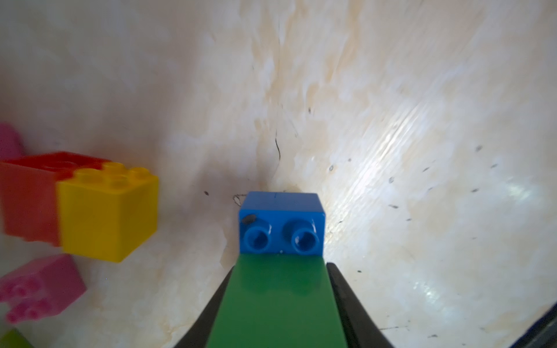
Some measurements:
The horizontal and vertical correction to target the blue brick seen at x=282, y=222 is 0.1 centimeters to the right and 3.3 centimeters up.
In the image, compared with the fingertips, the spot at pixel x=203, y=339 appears lower.
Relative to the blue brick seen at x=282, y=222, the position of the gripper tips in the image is lower.
